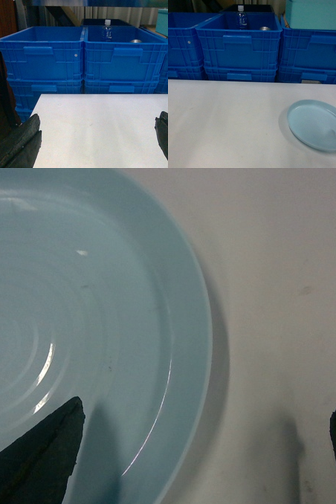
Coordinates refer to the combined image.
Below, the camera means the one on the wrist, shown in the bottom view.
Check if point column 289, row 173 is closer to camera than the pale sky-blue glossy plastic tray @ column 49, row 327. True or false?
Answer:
False
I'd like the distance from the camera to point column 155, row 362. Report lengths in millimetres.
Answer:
117 millimetres
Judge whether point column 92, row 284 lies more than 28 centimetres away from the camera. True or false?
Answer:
False
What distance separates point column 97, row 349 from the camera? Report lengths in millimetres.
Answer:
119 millimetres
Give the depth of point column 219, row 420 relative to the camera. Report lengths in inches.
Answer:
4.3 inches
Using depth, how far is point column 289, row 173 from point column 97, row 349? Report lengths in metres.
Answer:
0.132 metres
